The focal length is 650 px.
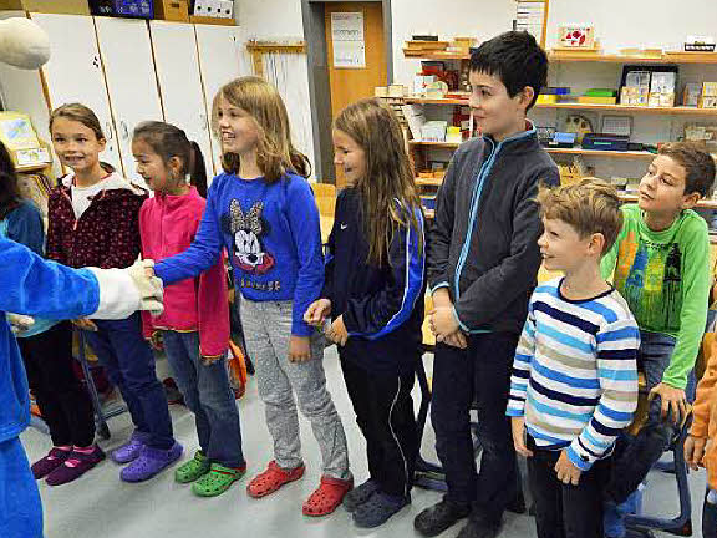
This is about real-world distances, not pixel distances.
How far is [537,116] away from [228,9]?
8.92ft

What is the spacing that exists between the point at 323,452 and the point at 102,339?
1.02 m

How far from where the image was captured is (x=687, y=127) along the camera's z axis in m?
4.73

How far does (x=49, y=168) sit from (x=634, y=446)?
384cm

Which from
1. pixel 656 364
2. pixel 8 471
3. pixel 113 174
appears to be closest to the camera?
pixel 8 471

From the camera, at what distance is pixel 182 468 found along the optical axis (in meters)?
2.51

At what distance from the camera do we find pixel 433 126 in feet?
17.5

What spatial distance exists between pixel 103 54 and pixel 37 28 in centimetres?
349

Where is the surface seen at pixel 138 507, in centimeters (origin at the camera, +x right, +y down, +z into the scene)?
(-81, 89, 234)

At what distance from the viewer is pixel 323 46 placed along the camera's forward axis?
581 cm

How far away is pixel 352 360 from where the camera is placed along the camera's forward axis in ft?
6.85

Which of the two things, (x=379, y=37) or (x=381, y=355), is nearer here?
(x=381, y=355)

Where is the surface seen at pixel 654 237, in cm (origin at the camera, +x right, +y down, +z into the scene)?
(86, -9, 192)

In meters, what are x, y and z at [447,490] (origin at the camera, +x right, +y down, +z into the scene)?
(0.31, 0.78, 2.21)

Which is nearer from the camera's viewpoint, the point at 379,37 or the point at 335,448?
the point at 335,448

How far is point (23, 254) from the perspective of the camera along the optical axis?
1.35 metres

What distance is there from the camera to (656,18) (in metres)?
4.67

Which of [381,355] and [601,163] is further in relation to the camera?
[601,163]

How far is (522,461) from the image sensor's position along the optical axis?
235 cm

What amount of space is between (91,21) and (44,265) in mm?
3734

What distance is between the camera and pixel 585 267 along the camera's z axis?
1486mm

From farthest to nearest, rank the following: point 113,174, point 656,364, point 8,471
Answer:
point 113,174, point 656,364, point 8,471

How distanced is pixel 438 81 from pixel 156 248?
135 inches
